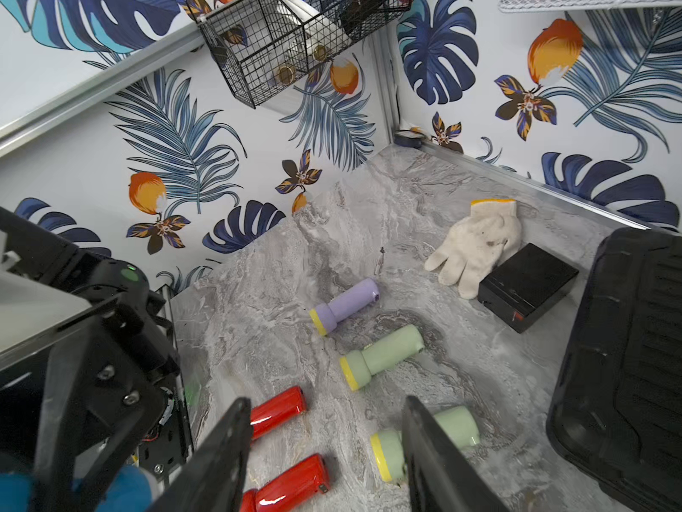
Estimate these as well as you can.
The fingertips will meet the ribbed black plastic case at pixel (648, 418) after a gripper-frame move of 27.7cm right, 14.4cm down and 10.1cm forward.
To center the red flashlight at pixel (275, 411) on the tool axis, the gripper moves 7.4cm left and 28.1cm down.
